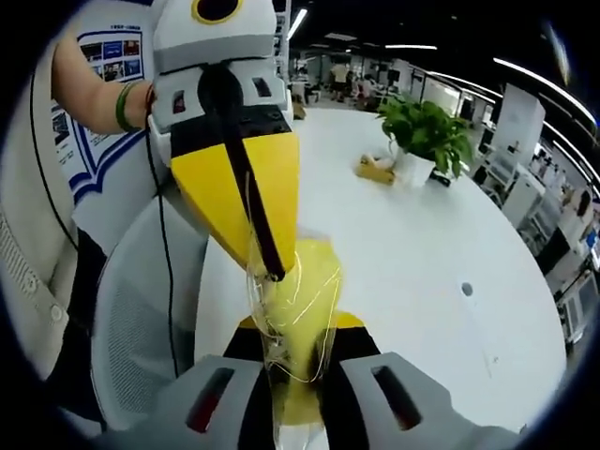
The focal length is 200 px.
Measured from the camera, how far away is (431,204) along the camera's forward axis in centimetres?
57.2

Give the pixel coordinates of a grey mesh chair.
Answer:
(140,308)

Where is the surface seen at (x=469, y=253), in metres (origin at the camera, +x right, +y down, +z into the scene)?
(0.487, 0.094, 0.415)

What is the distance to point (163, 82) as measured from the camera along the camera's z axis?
72mm

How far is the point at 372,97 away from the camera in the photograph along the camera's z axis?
4411mm

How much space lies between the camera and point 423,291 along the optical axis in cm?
34.8

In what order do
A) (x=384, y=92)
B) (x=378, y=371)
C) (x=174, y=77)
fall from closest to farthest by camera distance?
(x=378, y=371)
(x=174, y=77)
(x=384, y=92)

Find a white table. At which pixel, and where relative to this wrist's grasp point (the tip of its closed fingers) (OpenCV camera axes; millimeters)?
[413,244], offset (276, 3, 318)

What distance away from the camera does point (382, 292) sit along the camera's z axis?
1.163 ft

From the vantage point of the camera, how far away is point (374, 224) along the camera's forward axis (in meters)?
0.49

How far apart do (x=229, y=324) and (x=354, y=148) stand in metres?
0.85

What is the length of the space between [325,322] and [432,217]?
23.81 inches

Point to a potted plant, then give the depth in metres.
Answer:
(427,130), 0.467 metres

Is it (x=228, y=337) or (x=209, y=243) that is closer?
(x=228, y=337)

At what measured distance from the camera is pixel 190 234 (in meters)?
0.39

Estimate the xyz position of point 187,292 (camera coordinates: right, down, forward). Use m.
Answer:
(-0.233, 0.146, 0.342)

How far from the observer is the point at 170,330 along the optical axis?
0.875 feet

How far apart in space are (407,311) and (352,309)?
0.11 meters

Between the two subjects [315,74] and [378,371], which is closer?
[378,371]

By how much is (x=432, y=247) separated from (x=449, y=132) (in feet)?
1.19
